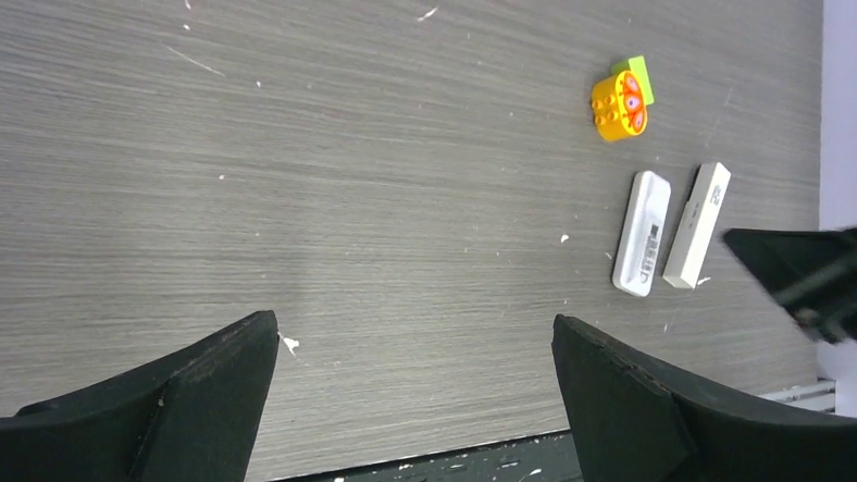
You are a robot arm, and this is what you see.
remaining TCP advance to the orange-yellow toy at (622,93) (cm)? 34.2
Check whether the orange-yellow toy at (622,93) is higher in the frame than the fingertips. yes
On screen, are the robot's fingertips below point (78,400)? no
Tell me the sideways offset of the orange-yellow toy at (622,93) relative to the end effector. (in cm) right by 20.2
